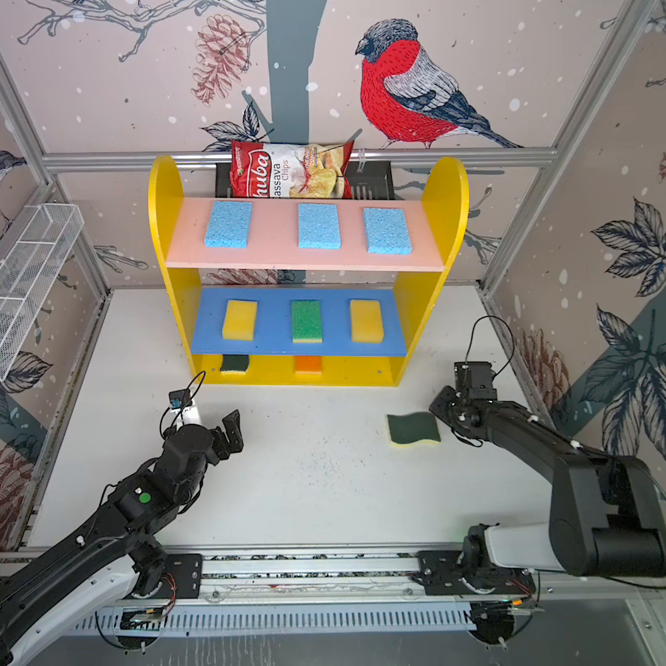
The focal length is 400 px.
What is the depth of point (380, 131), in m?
0.94
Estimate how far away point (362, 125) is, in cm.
92.2
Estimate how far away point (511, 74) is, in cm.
83.7
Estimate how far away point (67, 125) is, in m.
0.91
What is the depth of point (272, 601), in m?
0.72
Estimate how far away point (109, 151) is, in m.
0.94
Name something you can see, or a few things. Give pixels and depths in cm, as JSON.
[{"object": "dark green wavy sponge", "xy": [230, 362], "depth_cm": 102.7}, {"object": "orange sponge", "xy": [304, 364], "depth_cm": 102.5}, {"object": "yellow shelf unit", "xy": [296, 297], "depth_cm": 99.9}, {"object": "pink upper shelf board", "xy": [273, 243], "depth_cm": 74.0}, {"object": "red cassava chips bag", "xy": [258, 170], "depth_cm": 88.1}, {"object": "aluminium base rail", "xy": [289, 595], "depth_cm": 73.2}]
